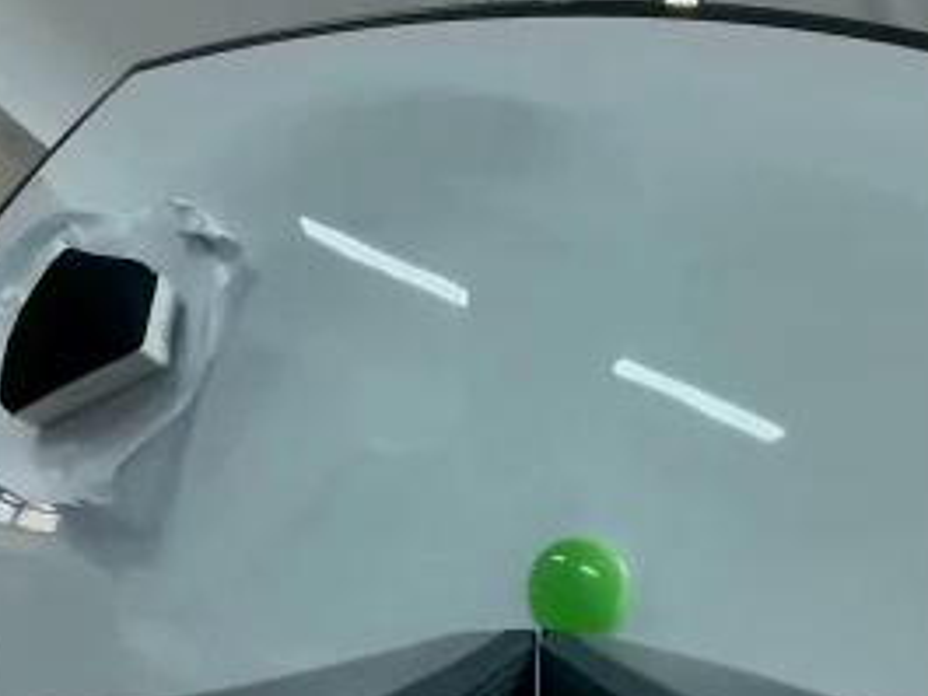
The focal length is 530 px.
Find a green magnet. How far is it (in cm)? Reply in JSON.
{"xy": [576, 585], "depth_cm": 14.9}
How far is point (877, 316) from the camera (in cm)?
17.8
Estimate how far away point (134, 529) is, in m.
0.192
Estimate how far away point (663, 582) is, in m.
0.149
